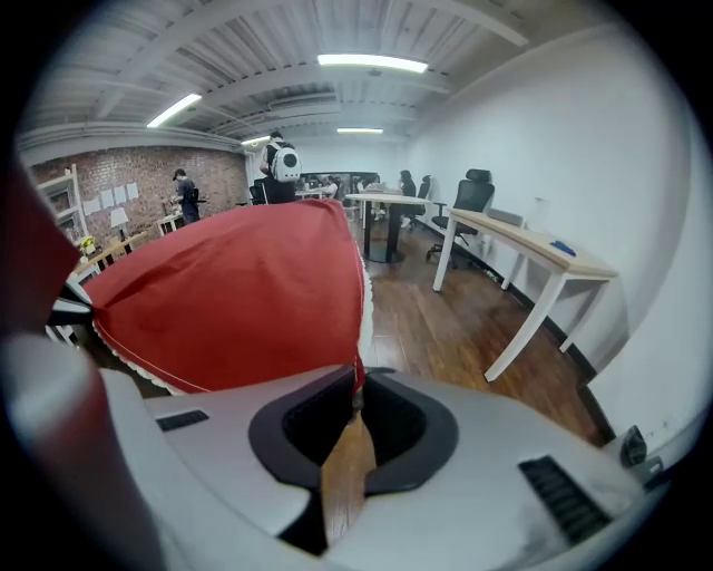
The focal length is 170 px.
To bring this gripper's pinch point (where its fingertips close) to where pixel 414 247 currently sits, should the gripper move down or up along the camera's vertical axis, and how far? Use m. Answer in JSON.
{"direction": "up", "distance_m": 0.599}

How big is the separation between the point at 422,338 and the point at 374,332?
318 mm

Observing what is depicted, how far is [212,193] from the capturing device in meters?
3.57

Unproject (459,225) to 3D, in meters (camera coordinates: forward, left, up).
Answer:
(1.758, -1.213, 0.664)

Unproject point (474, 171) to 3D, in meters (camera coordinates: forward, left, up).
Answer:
(1.693, -1.525, 1.445)

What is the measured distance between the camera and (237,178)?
14.855 feet

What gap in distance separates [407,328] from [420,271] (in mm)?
926

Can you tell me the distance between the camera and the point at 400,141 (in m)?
4.28

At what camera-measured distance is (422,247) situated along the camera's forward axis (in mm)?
2549

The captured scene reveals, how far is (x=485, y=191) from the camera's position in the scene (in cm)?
163.6

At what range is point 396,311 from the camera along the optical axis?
1.26 m

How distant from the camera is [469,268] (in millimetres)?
1937

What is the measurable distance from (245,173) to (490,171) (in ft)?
23.37

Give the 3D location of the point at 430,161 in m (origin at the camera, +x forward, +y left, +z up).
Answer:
(3.009, -1.592, 2.616)

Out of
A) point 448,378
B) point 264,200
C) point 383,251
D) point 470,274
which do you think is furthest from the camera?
point 264,200

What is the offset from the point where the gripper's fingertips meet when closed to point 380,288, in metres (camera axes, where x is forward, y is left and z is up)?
(1.432, -0.223, -0.005)

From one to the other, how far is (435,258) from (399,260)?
1.837ft

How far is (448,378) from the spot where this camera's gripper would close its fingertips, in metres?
0.96

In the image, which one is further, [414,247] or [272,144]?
[414,247]

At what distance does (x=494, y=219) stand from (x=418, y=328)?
0.92 metres

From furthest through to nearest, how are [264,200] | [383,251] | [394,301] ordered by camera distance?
[264,200], [383,251], [394,301]

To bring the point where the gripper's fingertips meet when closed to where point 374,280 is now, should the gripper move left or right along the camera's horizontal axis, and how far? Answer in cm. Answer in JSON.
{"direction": "right", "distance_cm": 18.4}

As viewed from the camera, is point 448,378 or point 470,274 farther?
point 470,274

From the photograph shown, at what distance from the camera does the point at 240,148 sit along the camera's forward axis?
12.930 ft

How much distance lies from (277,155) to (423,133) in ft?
11.49

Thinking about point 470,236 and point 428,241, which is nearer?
point 470,236

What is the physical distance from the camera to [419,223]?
3839mm
